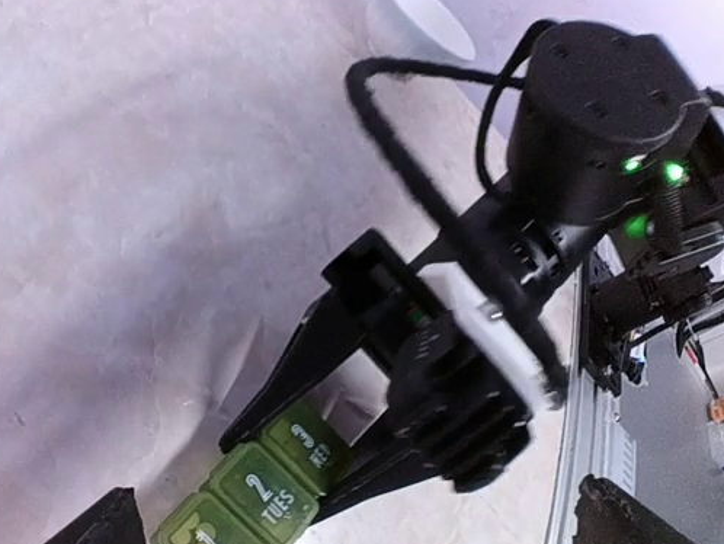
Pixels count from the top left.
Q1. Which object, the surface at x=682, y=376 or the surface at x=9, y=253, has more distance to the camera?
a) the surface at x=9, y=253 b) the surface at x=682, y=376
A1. b

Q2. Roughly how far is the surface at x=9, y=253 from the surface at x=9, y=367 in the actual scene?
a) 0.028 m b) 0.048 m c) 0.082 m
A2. b

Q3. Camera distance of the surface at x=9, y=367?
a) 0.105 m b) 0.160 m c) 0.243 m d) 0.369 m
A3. b

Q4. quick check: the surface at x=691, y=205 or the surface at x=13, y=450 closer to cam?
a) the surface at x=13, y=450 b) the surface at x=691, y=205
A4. a

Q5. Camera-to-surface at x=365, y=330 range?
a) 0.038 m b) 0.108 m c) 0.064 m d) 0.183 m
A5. d

